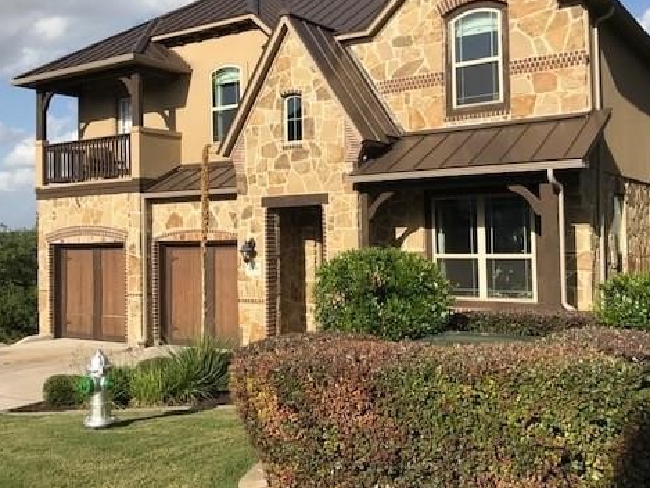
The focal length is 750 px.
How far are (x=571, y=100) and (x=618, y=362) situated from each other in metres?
8.52

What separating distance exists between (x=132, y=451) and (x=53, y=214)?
13.1 metres

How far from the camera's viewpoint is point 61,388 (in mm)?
10714

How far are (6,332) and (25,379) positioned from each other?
1054cm

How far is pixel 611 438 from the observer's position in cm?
489

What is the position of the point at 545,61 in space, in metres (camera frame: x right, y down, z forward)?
(3.80, -3.14, 12.80)

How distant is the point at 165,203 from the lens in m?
17.5

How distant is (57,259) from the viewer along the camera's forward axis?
19694 mm

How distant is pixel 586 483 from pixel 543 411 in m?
0.55

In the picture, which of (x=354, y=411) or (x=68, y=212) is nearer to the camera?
(x=354, y=411)

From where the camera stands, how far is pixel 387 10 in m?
14.4

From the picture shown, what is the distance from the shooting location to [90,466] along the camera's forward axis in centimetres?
715

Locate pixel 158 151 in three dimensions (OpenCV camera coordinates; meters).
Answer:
(-3.97, -2.20, 17.92)

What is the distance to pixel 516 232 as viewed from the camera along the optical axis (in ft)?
43.1

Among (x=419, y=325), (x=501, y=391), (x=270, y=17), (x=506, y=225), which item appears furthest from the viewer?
(x=270, y=17)

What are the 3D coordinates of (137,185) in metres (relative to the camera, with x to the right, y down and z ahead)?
(-4.34, -1.37, 17.47)

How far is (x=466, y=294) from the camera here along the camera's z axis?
1362 centimetres

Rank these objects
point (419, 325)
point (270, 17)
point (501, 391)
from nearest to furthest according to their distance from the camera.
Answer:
point (501, 391)
point (419, 325)
point (270, 17)

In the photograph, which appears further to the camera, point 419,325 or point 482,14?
point 482,14

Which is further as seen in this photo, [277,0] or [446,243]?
[277,0]

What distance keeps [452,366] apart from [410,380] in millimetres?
325

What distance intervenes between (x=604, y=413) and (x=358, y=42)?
11.4 meters

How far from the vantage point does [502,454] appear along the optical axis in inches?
202
